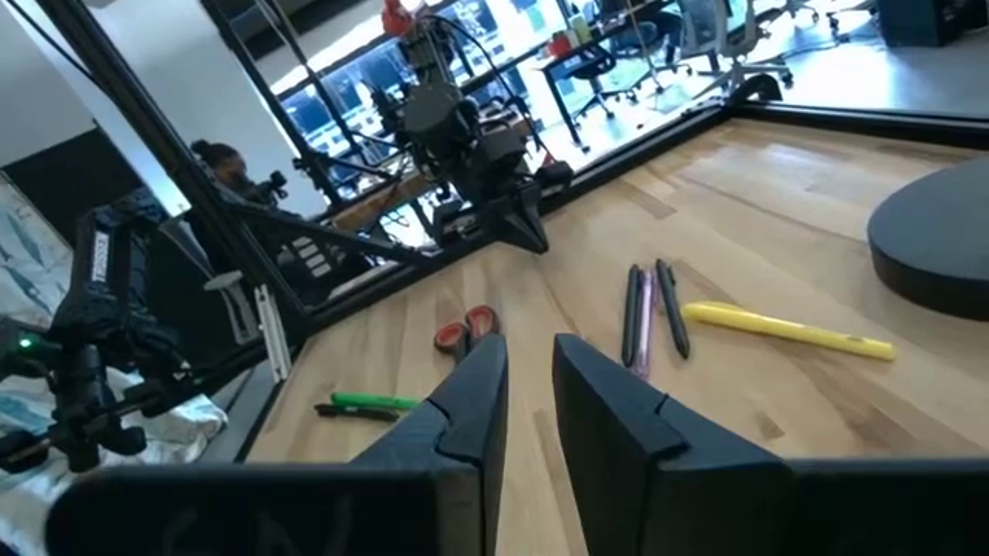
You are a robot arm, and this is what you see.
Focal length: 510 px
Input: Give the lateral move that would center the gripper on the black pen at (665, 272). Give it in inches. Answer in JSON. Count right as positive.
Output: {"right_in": 5.7}
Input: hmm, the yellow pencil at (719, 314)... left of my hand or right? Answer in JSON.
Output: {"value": "right"}
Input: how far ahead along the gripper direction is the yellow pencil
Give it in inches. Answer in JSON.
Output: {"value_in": 9.3}
